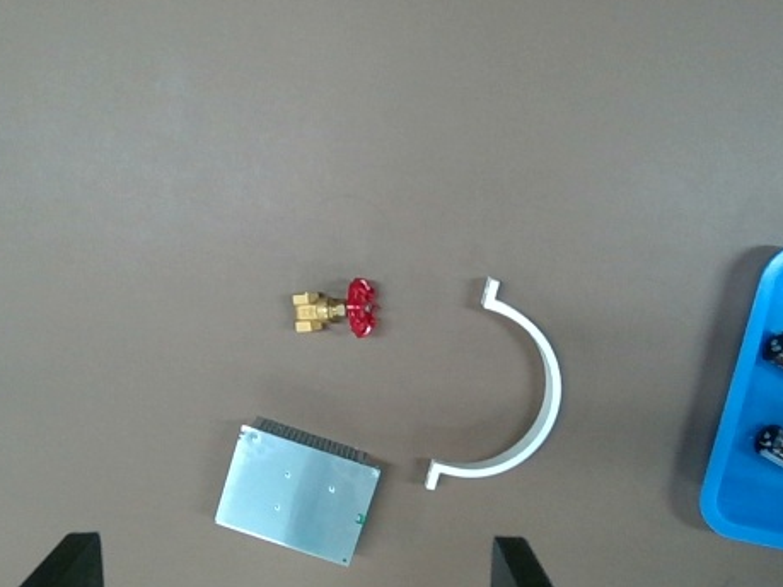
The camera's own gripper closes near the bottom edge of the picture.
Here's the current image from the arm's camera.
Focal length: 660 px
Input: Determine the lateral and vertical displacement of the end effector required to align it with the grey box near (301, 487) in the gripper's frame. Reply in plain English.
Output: To line the gripper up with the grey box near (301, 487) in its own frame, it should move 24 millimeters left and 123 millimeters down.
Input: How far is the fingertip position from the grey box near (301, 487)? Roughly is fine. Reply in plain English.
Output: The gap between the jaw tips and the grey box near (301, 487) is about 440 millimeters.
